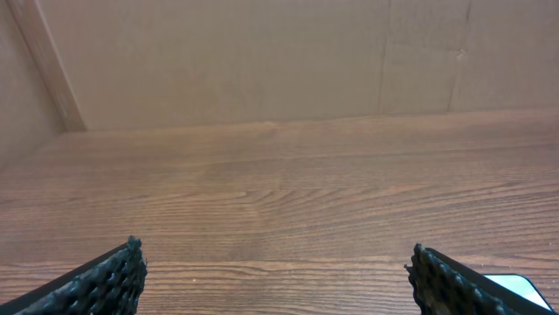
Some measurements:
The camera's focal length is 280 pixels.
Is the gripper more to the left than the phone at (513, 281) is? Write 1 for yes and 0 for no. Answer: 1
